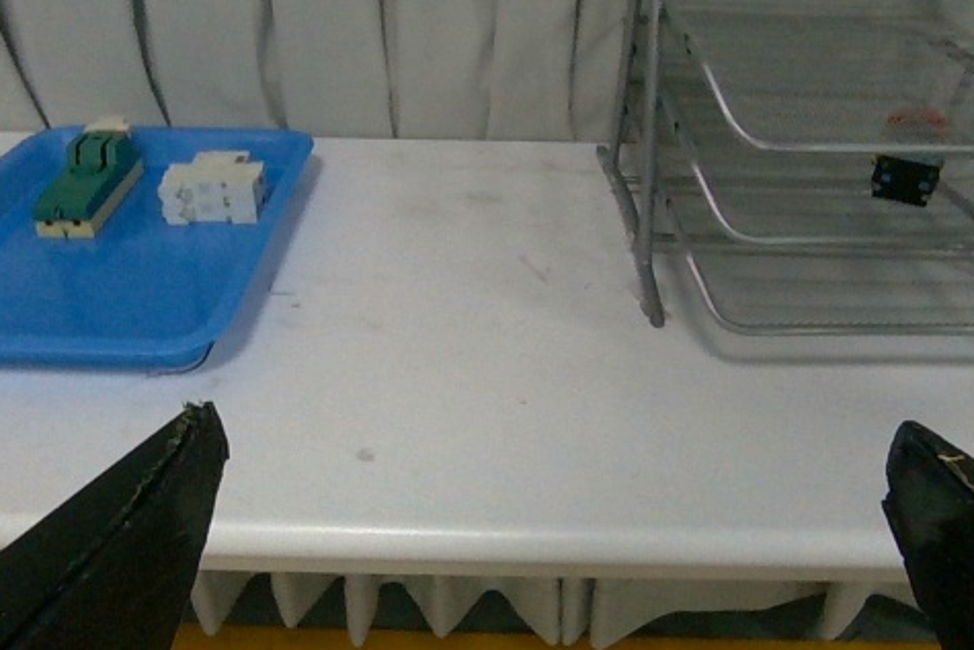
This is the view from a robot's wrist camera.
<question>Say the depth of the white block component at pixel column 216, row 187. [centimeters] Number only.</question>
<answer>65.0</answer>
<question>Determine whether the white block component at pixel column 216, row 187 is wider than 3.8 cm.</question>
<answer>Yes.</answer>
<question>Let me know the depth of the rack. [centimeters] Number only.</question>
<answer>61.1</answer>
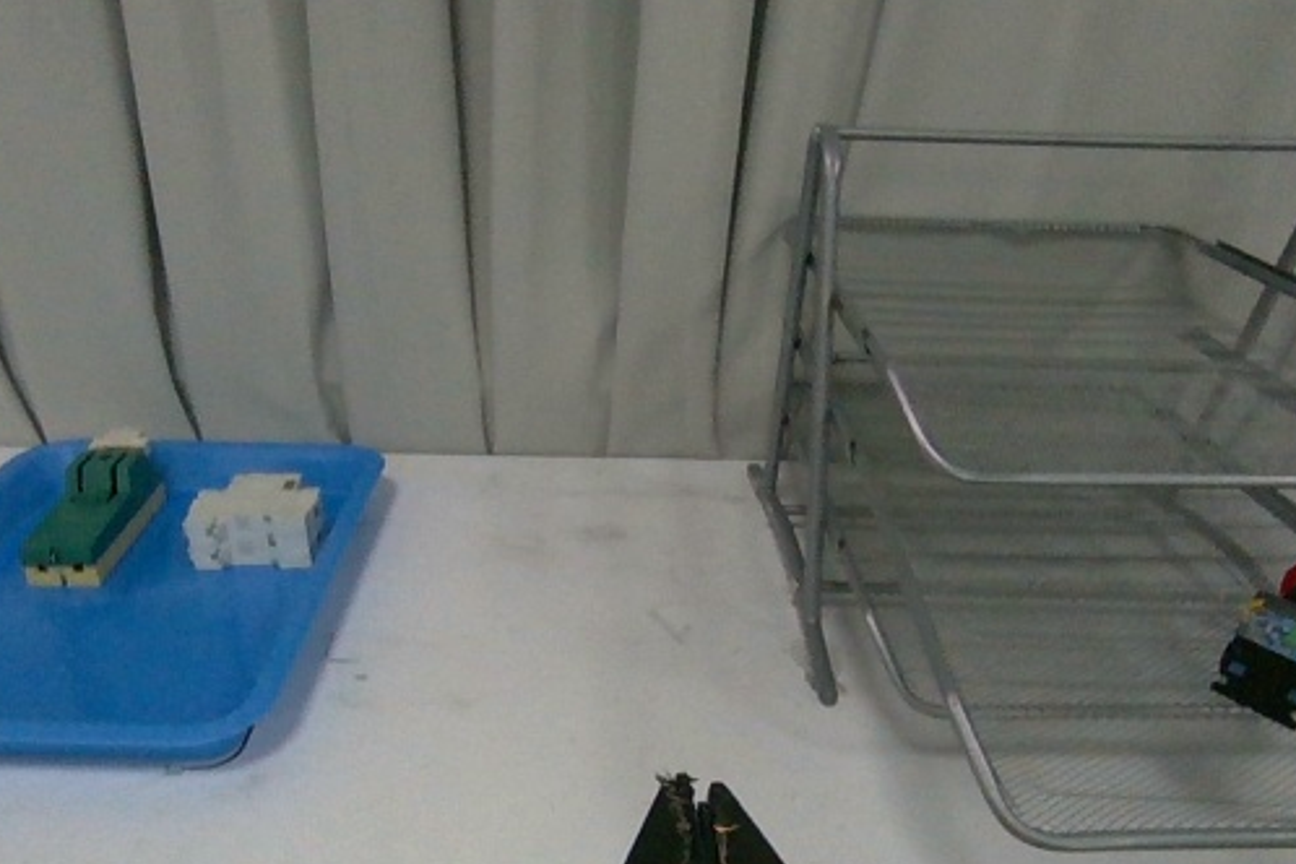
<question>Say the depth of the white block component at pixel column 264, row 519. [centimeters] Number only.</question>
<answer>63.7</answer>
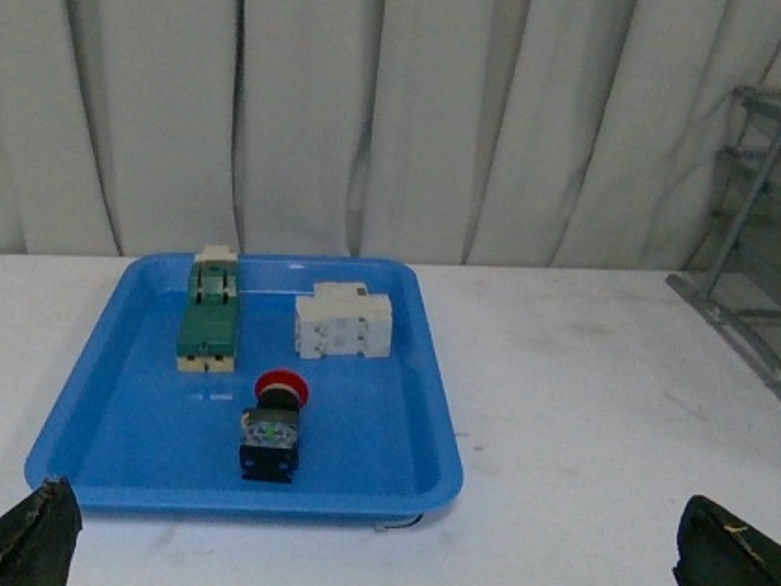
<question>Say the depth of the white block component at pixel column 343, row 320. [centimeters] Number only.</question>
<answer>58.6</answer>
